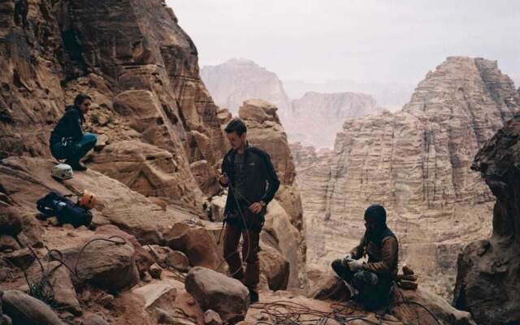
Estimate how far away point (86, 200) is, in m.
6.906
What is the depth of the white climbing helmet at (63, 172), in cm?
788.7
